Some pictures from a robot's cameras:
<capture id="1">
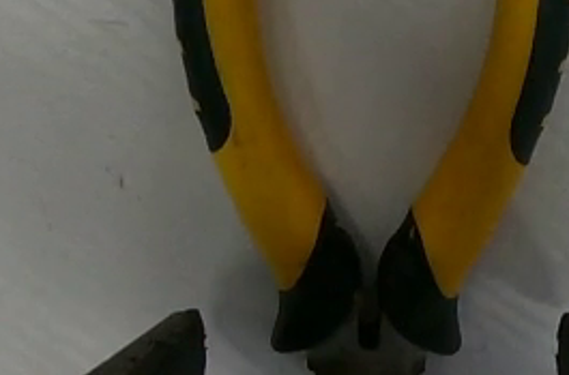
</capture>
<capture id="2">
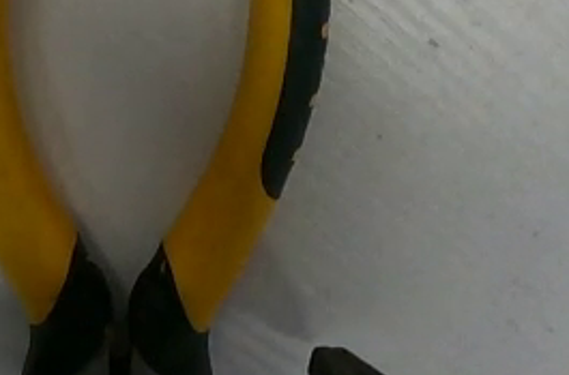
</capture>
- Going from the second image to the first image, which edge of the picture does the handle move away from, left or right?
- Left
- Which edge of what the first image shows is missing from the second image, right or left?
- Left
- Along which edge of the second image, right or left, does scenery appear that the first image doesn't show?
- Right
